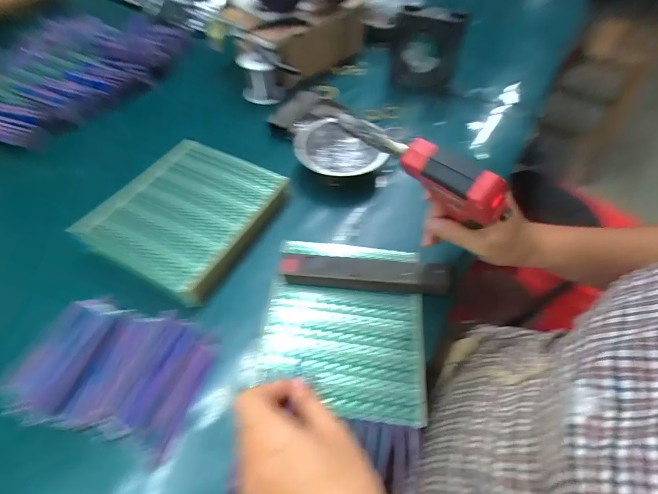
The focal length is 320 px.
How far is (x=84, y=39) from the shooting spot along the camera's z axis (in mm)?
636

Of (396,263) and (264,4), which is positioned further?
(264,4)

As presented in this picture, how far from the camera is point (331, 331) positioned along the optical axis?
345 millimetres

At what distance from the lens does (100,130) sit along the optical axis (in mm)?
550

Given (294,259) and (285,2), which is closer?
(294,259)

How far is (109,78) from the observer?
56.9 cm

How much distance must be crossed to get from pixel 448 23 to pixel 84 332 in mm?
648

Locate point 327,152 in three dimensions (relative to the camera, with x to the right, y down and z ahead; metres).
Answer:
(-0.002, -0.143, 0.489)

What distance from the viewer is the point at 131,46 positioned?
593mm

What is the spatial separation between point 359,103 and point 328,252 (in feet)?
1.04

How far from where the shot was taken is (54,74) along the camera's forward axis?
1.858 ft

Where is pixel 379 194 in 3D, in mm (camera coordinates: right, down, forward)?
(72, -74, 456)

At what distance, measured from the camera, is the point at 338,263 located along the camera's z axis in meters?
0.38

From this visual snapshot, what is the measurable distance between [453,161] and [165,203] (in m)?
0.52

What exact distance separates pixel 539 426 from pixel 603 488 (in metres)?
0.08

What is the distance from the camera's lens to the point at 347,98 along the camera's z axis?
596 mm

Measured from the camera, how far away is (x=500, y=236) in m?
0.30

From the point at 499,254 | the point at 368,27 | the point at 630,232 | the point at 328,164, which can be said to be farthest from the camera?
the point at 368,27

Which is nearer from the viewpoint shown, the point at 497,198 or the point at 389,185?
the point at 497,198

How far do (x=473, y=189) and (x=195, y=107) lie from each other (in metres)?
0.56

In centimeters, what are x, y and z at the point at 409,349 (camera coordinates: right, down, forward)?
(8.4, 10.7, 33.6)

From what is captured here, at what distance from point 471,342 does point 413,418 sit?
0.16m

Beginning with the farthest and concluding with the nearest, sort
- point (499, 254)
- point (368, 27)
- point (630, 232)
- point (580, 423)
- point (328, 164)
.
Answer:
1. point (368, 27)
2. point (328, 164)
3. point (630, 232)
4. point (499, 254)
5. point (580, 423)
